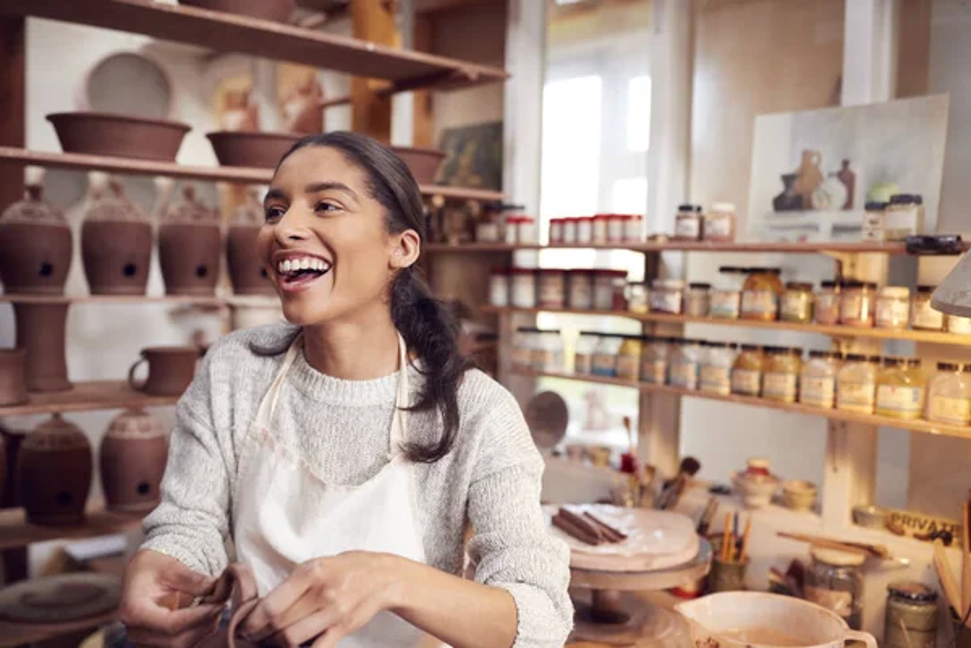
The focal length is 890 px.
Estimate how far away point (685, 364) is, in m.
2.436
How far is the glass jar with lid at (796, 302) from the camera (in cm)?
221.1
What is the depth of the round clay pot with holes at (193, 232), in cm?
261.5
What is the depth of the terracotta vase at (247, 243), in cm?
272.3
